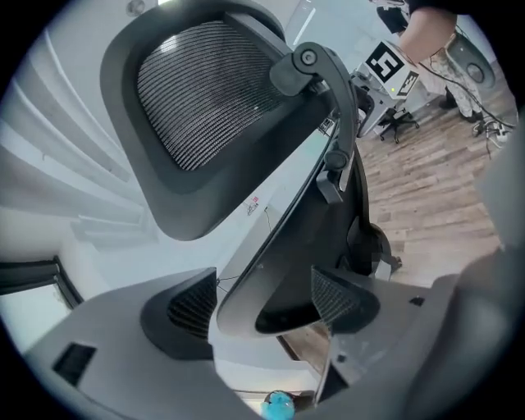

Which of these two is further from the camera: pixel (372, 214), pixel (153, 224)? Pixel (153, 224)
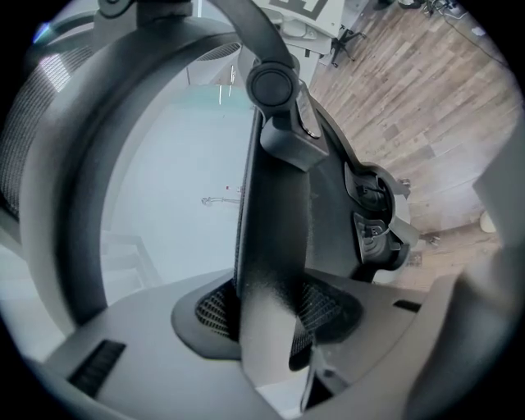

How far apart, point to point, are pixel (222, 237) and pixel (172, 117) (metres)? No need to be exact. 2.1 metres
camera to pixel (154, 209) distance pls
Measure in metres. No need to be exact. 1.1 metres
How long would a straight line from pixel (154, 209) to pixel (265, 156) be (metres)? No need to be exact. 1.5 metres
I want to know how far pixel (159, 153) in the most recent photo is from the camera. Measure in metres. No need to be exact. 1.2 metres
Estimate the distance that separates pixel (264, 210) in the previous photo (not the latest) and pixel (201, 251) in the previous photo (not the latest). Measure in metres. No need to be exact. 0.9 metres
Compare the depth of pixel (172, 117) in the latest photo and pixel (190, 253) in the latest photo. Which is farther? Pixel (172, 117) in the latest photo
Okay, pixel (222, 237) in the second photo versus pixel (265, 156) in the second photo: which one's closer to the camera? Pixel (265, 156) in the second photo
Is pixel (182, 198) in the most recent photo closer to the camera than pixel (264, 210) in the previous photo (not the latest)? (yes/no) Yes
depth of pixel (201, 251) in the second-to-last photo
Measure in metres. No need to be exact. 1.3 metres
